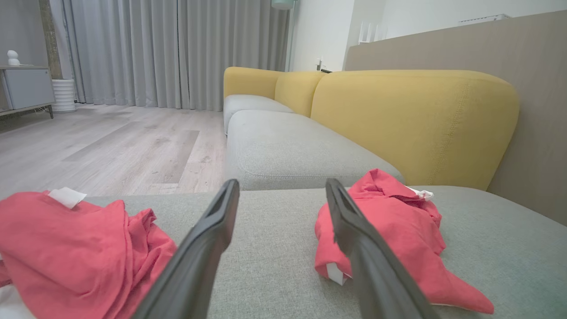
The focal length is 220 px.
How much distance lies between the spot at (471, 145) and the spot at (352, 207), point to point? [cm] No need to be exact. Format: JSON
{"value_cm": 82}
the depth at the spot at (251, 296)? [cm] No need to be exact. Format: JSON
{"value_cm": 20}
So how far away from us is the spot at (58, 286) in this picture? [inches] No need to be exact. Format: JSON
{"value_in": 6}
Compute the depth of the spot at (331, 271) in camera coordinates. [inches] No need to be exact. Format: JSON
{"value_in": 9}
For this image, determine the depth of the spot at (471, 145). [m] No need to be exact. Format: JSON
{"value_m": 0.68}
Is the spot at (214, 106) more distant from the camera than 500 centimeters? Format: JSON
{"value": false}
